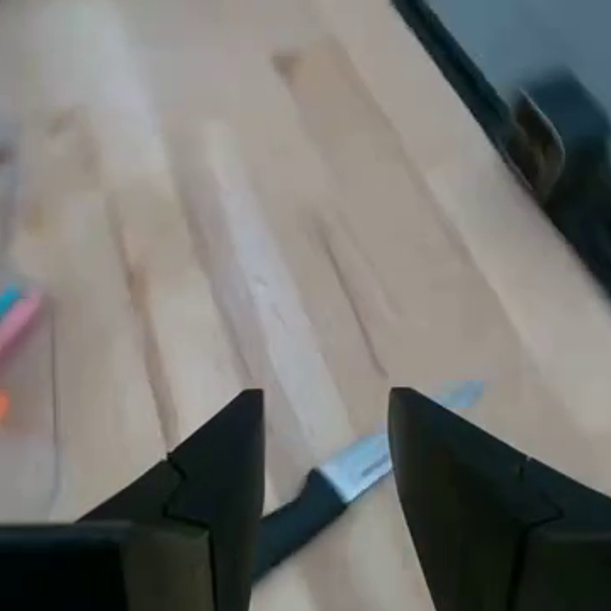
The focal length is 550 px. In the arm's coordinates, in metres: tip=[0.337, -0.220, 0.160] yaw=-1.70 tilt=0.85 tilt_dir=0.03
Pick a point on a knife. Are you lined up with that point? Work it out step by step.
Knife: at (360, 476)
Spot straight below the gripper: (355, 516)
Error right in the image ≈ 0.004 m
Error up in the image ≈ 0.017 m
Image right, in the arm's axes = (cos(yaw), sin(yaw)) = (cos(-1.70), sin(-1.70)) = (-0.129, -0.992)
Image up, in the arm's axes = (-sin(yaw), cos(yaw)) = (0.992, -0.129)
Move = error right × image right + error up × image up = 0.004 × (-0.129, -0.992) + 0.017 × (0.992, -0.129) = (0.016, -0.006) m
New position = tip + move = (0.337, -0.220) + (0.016, -0.006) = (0.353, -0.226) m
Distance to move = √(0.016² + (-0.006)²) = 0.017 m
Lined up (within 0.02 m)? 0.017 < 0.02, so yes
